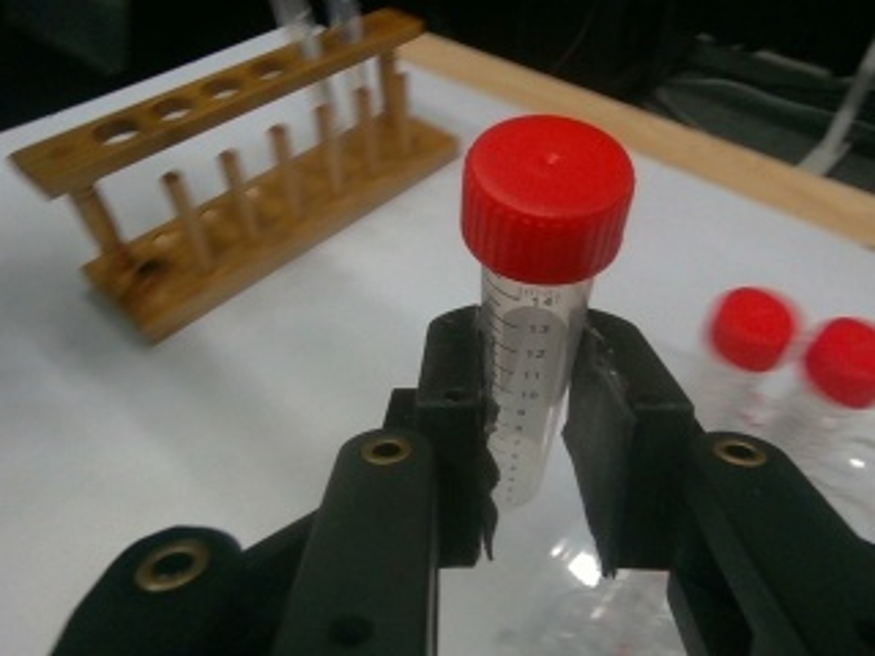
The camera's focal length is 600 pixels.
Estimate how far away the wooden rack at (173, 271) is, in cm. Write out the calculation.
Actual size ≈ 10.6 cm
Opposite edges: (211, 76), (285, 261)
Size in the image = √((285 − 211)² + (261 − 76)²) = 199 px
Distance from the camera = focal length × actual size / size in the image = 600 × 10.6 / 199 = 32.0 cm
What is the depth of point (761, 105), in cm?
176.6
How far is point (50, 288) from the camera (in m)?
0.33
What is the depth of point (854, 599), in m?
0.05
